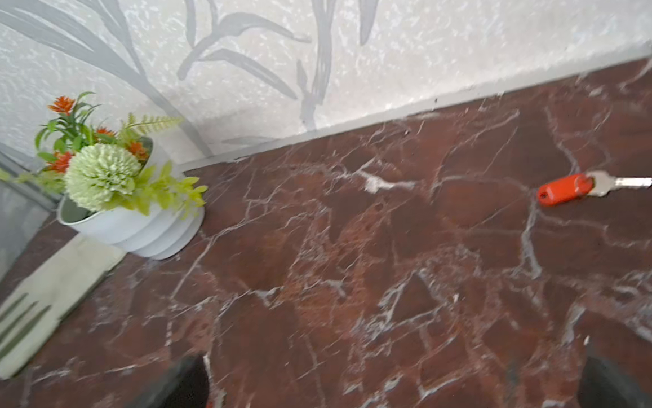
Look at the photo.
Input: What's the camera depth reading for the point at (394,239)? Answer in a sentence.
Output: Its depth is about 398 mm.
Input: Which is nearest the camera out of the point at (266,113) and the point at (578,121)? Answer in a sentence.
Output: The point at (578,121) is in front.
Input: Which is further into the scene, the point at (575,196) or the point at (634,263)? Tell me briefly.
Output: the point at (575,196)
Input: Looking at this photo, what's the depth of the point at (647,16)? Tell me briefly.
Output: Close to 362 mm.
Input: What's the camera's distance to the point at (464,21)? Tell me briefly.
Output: 423 mm, roughly.
